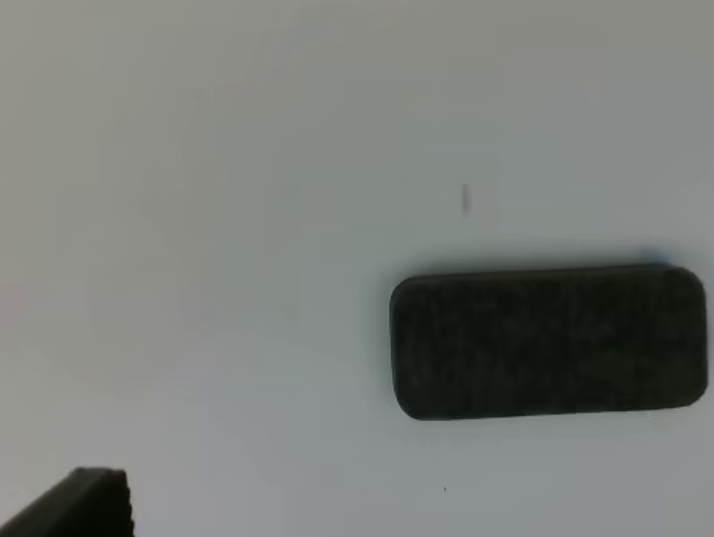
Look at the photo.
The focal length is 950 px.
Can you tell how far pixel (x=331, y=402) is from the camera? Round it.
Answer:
32 cm
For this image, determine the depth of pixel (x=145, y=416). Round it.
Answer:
32 cm
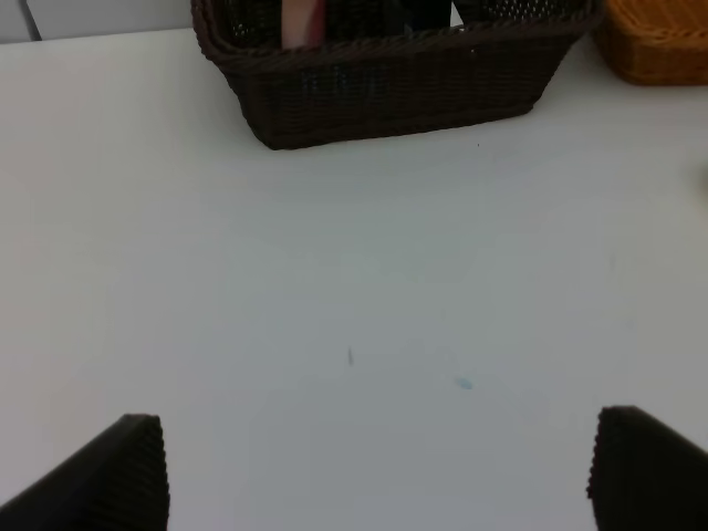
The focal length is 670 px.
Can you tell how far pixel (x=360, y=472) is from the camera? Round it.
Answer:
37 cm
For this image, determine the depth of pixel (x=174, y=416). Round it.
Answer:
38 cm
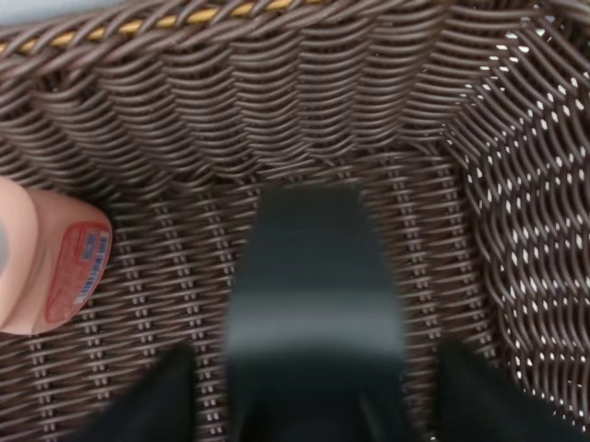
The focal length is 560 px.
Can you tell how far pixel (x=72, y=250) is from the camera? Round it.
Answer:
22 cm
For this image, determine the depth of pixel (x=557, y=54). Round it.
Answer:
22 cm
